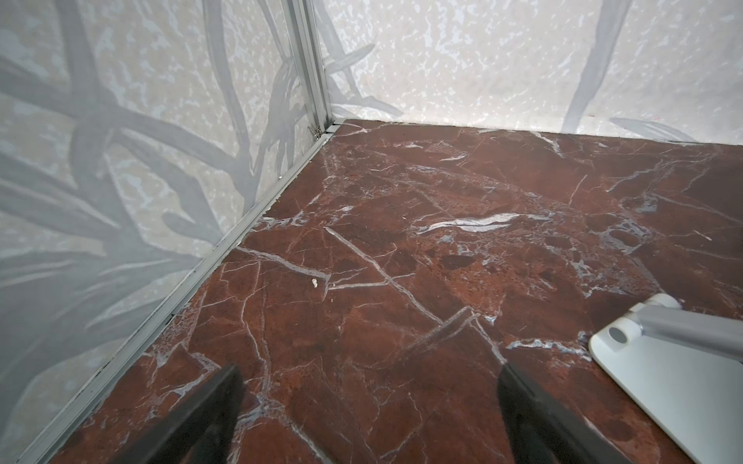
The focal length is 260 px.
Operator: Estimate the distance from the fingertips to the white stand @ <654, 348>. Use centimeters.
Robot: About 16.5 cm
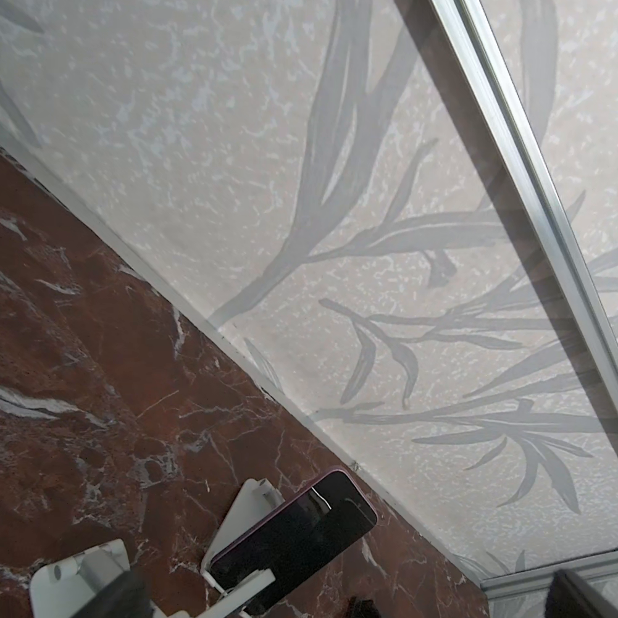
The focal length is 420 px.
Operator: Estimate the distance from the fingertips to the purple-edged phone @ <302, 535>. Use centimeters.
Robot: About 29.6 cm
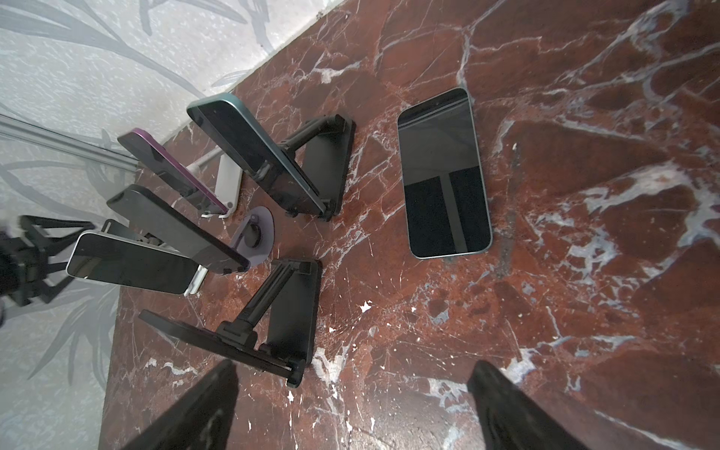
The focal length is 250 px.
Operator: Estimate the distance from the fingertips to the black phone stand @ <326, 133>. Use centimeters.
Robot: About 28.2 cm
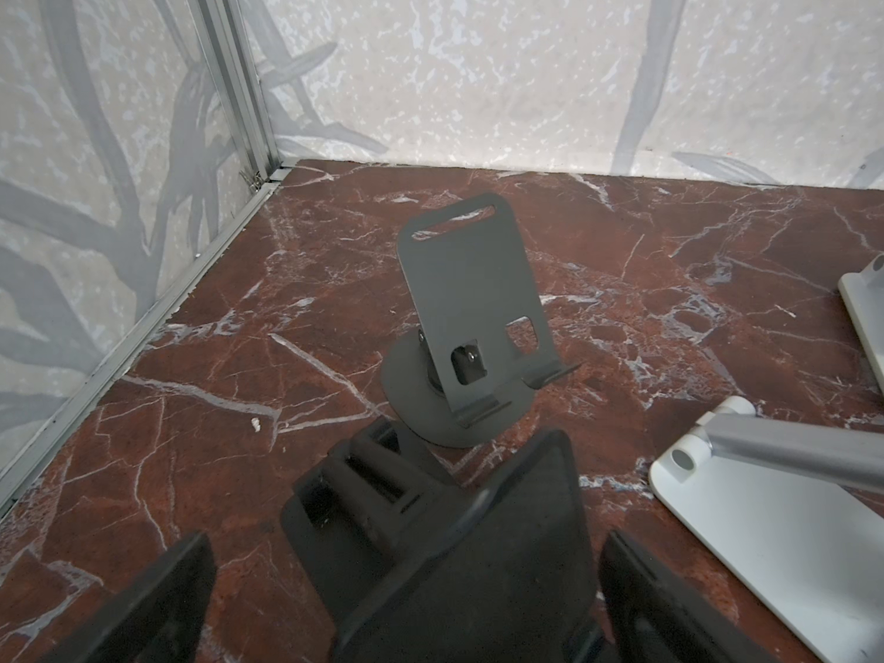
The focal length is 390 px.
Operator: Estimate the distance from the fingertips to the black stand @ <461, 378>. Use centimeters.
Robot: About 9.0 cm
